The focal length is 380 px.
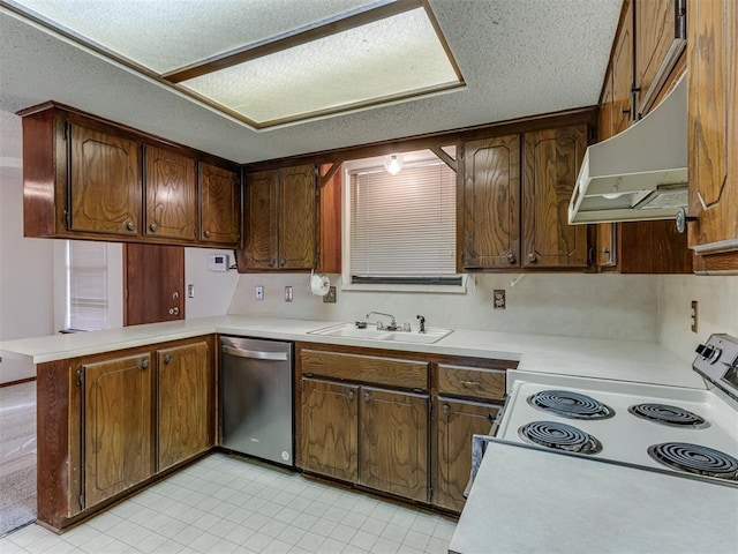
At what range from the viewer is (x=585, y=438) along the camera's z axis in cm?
102

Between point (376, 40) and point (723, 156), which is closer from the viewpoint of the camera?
point (723, 156)

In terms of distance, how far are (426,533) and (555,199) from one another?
1.89 meters

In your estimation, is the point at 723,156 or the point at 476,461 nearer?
the point at 723,156

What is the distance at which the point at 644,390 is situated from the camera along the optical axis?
1.38 meters

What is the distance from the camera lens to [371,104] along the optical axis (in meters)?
2.02

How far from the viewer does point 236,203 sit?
311cm

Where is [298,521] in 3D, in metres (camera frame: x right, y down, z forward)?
(-0.38, 1.29, 2.02)

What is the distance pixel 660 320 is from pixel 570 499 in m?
1.86

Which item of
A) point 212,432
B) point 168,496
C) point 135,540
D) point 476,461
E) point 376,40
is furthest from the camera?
point 212,432

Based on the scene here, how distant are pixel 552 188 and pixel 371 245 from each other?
136 centimetres

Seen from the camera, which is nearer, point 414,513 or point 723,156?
point 723,156

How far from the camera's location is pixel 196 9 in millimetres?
1339

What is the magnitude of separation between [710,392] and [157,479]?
2.85 metres

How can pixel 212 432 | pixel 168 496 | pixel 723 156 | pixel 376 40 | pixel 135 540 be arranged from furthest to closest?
pixel 212 432 > pixel 168 496 > pixel 135 540 > pixel 376 40 > pixel 723 156

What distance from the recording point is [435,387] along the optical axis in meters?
2.06

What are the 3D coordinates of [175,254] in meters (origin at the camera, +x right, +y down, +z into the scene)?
(-2.02, -0.24, 3.99)

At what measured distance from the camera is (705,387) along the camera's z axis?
1328mm

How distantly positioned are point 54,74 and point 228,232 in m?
1.49

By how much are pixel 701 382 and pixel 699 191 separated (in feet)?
3.46

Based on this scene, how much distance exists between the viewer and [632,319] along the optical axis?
2.20 meters

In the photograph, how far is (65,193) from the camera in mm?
2031

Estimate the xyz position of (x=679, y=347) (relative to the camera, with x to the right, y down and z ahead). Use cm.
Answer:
(147, 34, 180)
